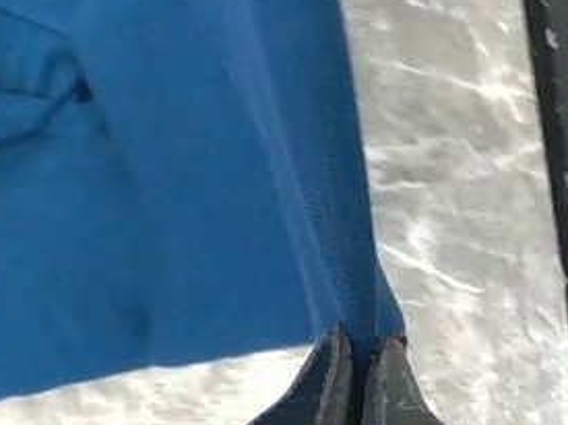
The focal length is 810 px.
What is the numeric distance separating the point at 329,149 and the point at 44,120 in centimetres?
18.2

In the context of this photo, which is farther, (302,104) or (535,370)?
(535,370)

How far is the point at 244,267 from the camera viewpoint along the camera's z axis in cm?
29.3

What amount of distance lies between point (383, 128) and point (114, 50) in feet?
0.33

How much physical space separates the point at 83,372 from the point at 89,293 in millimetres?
29

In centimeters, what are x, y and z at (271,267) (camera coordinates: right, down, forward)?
(-0.4, 2.0, 29.1)

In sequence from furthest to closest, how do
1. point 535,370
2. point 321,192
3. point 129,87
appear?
point 129,87 → point 535,370 → point 321,192

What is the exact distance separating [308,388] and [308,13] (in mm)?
73

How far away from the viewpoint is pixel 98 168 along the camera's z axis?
303 mm

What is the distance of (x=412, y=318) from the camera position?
288 mm

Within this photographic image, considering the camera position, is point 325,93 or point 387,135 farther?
point 387,135

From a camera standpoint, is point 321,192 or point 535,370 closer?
point 321,192

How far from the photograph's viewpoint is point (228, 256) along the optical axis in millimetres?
294

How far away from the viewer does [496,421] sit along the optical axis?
27.9 cm

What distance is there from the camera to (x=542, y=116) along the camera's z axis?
28.6cm

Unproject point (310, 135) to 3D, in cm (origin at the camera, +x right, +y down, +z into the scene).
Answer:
(0.5, -1.4, 14.9)

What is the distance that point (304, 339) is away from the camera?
0.949 ft

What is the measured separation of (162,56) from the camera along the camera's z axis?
0.988 feet

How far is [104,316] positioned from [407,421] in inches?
8.63

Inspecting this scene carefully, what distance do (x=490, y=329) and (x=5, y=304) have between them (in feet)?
0.57

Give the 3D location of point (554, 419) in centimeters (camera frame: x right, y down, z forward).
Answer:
(9.6, 7.4, 27.5)

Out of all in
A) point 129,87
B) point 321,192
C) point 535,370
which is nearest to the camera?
point 321,192

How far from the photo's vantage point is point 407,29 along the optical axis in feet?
0.98
